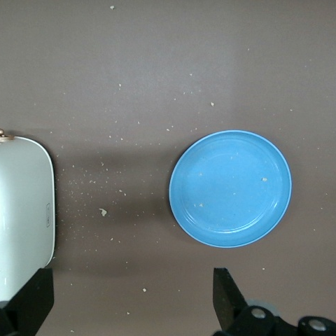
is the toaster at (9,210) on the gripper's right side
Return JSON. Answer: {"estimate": false}
